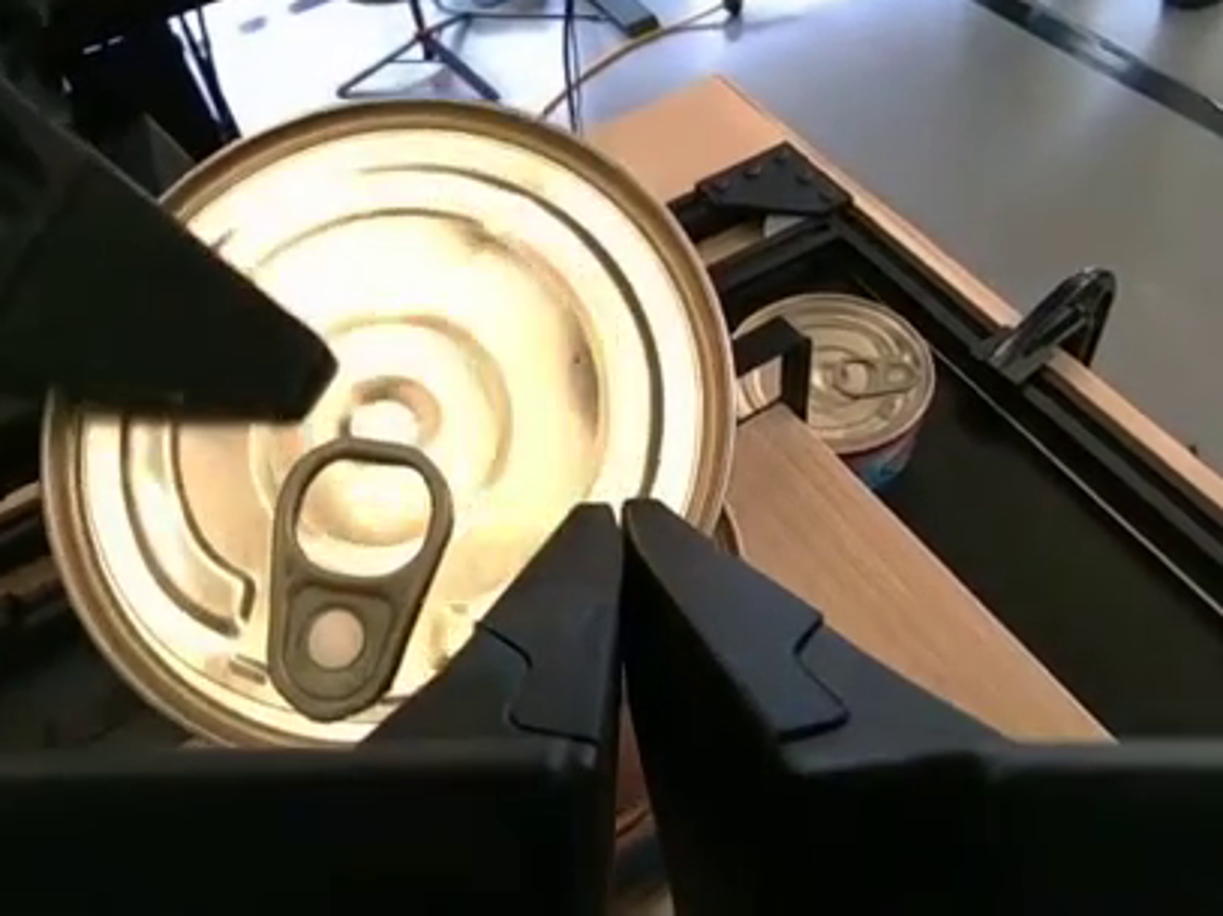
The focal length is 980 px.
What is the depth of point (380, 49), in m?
2.41
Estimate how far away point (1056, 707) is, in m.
0.21
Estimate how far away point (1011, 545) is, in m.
0.40
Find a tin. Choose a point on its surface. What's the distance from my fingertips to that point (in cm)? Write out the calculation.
Where the fingertips would meet: pixel (629, 542), depth ≈ 10.9 cm
Tin: pixel (491, 271), depth ≈ 13.4 cm
Ahead = object depth - fingertip depth = 13.4 - 10.9 = 2.5 cm
Right of the fingertips ≈ -1.6 cm
Down from the fingertips ≈ -3.3 cm
Straight-line distance = √(ahead² + right² + down²) = √(2.5² + (-1.6)² + (-3.3)²) = 4.4 cm
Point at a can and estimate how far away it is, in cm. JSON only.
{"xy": [869, 394], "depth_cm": 40.2}
